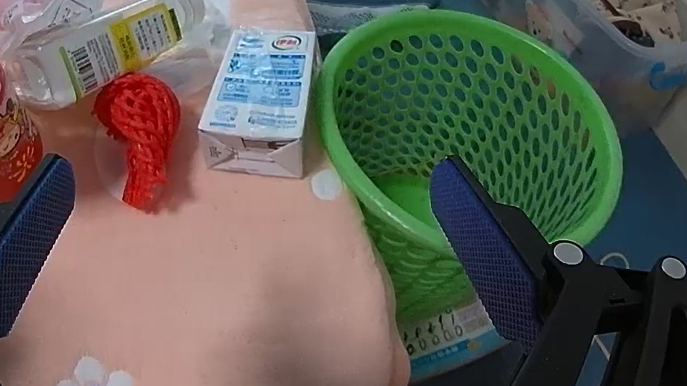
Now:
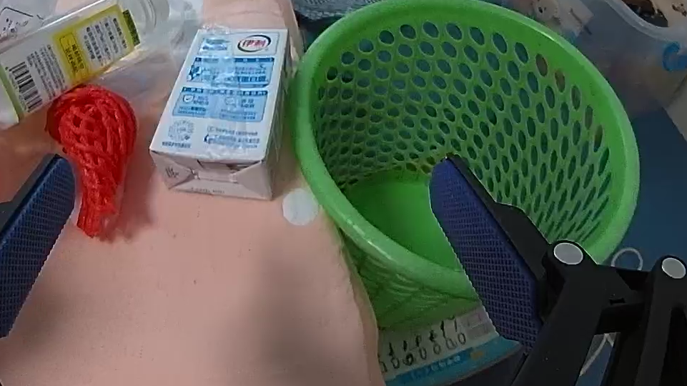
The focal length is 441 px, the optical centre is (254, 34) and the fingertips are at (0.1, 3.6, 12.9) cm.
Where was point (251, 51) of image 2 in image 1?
[284, 48]
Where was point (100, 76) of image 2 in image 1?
[147, 66]
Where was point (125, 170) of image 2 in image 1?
[170, 150]
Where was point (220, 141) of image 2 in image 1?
[262, 122]
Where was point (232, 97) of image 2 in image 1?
[270, 86]
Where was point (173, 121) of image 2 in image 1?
[218, 105]
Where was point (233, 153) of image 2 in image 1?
[274, 132]
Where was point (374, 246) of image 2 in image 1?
[393, 217]
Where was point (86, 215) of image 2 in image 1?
[135, 188]
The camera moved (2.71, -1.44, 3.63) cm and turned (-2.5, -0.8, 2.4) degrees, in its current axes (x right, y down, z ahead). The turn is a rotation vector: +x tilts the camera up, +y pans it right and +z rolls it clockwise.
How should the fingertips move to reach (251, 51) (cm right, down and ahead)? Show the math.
Match in image 1: (284, 48)
Lens distortion: small
Without the rotation = (284, 48) rotated by (2.5, 0.8, -2.4) degrees = (290, 27)
Shift in x = 290 - 251 = 39 px
Pixels from centre = 290 - 254 = 36 px
Depth = (focal length · move right - pixels from centre · move ahead) / shift = (441 · 2.71 - 36 · 3.63) / 39 = (1195.11 - 130.68) / 39 = 1064.43 / 39 = 27.3 cm
Right of the camera = (x - centre x) · depth / focal length = (251 - 254) · 27.3 / 441 = -0.2 cm
Down from the camera = (y - centre y) · depth / focal length = (51 - 34) · 27.3 / 441 = 1.1 cm
From the fingertips = (right, down, depth) - fingertips = (-0.2, 1.1, 27.3) - (0.1, 3.6, 12.9) = (-0.3, -2.5, 14.4) cm
Between the fingers? no
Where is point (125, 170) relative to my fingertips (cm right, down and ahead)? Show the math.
Match in image 1: (170, 150)
Lens distortion: too large to triangulate
Depth by eye ≈ 23.2 cm
Right of the camera ≈ -7.2 cm
Down from the camera ≈ 7.7 cm
From the fingertips = (right, down, depth) - fingertips = (-7.2, 7.7, 23.2) - (0.1, 3.6, 12.9) = (-7.3, 4.1, 10.3) cm
Between the fingers? no
